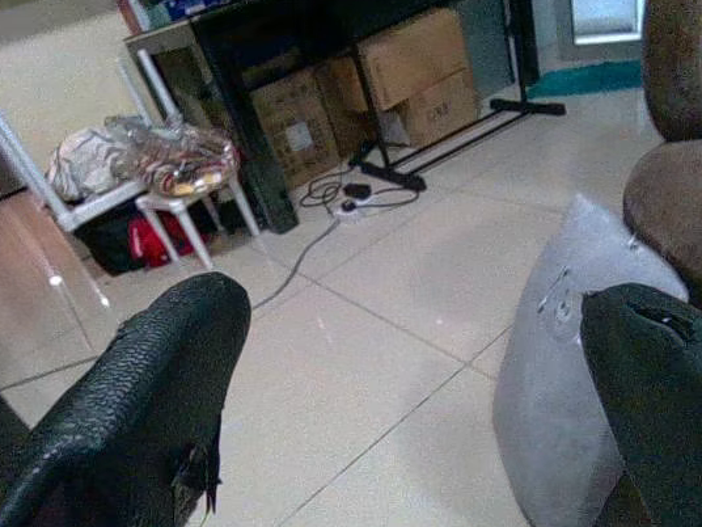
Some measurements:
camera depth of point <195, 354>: 76 mm
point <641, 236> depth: 627 mm
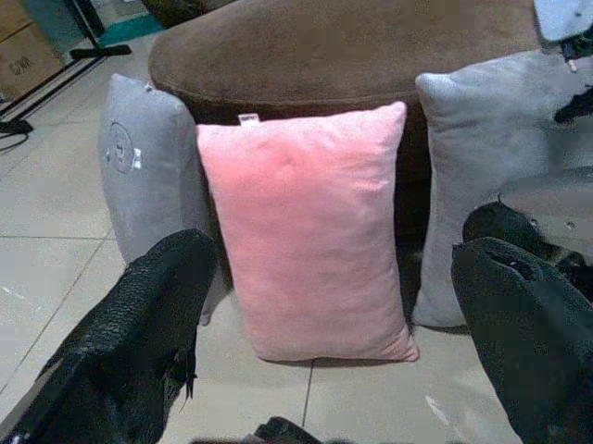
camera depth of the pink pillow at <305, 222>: 479 mm
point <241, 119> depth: 508 mm
